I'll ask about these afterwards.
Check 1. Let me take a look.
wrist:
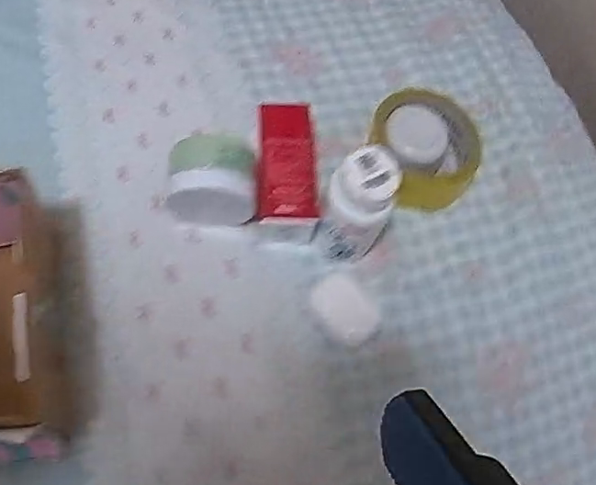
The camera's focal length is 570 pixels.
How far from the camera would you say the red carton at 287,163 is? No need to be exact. About 42 centimeters.
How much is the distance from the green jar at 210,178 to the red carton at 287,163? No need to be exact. About 7 centimeters.
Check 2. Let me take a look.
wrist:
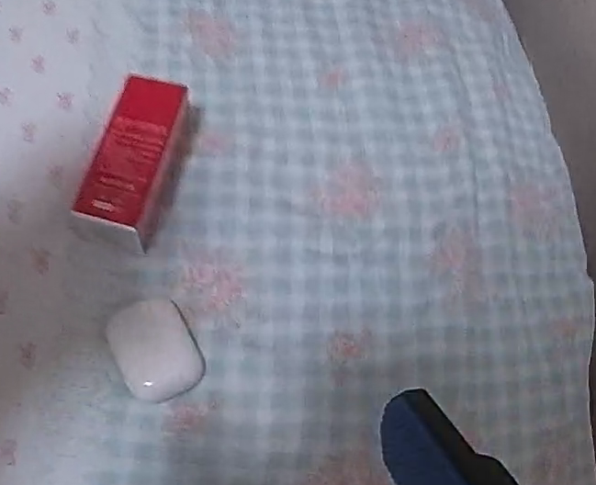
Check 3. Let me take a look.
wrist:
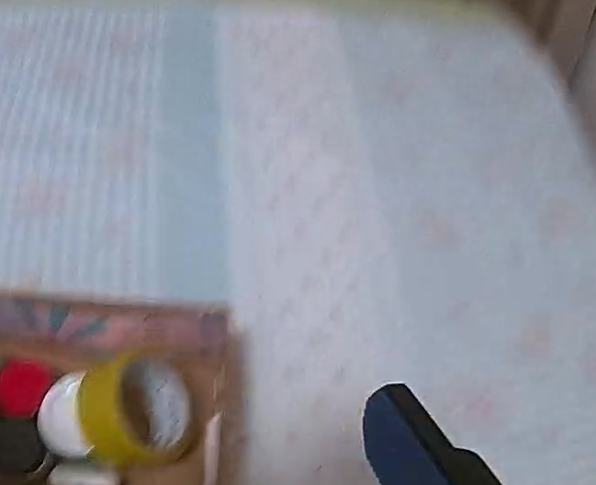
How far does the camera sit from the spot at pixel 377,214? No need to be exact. About 59 centimeters.
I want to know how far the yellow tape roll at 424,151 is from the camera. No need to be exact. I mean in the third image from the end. About 44 centimeters.
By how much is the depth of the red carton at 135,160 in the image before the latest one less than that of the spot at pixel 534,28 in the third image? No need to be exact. 62 centimeters.
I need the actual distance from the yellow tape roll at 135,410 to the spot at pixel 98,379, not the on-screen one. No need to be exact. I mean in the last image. About 4 centimeters.
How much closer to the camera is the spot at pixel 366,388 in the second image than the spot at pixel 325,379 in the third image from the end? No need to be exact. 7 centimeters.
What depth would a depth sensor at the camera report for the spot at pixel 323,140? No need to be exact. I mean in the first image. About 47 centimeters.
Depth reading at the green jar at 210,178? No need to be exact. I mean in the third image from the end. About 38 centimeters.
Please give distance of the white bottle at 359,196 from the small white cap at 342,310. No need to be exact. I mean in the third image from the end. About 10 centimeters.
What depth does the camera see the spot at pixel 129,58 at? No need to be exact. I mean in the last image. About 67 centimeters.
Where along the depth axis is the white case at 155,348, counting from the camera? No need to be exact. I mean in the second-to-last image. About 30 centimeters.
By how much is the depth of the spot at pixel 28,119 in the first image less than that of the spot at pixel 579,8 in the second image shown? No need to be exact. 14 centimeters.
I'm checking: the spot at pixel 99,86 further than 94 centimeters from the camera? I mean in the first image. No.
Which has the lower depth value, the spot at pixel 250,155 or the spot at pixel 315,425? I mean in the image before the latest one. The spot at pixel 315,425.
